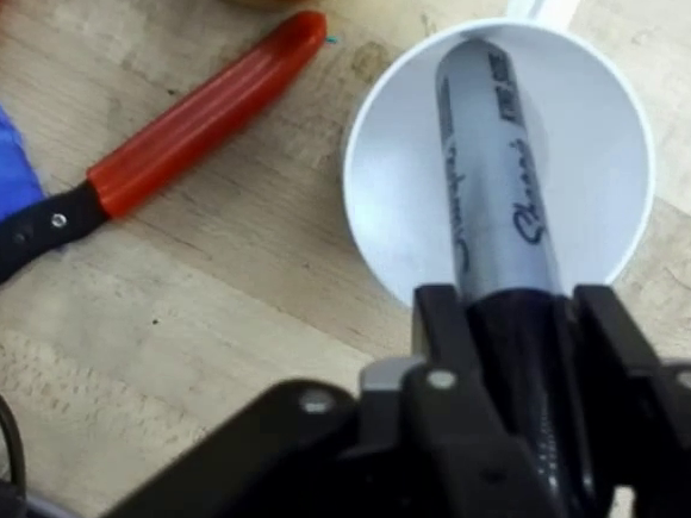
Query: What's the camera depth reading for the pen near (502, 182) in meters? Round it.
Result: 0.18 m
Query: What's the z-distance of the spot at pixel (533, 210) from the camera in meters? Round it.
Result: 0.18 m
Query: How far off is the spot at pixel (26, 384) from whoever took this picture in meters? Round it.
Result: 0.29 m
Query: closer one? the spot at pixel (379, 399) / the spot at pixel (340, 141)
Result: The spot at pixel (379, 399)
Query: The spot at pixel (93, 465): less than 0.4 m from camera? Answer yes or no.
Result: Yes
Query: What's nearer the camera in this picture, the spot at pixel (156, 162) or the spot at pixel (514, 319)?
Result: The spot at pixel (514, 319)
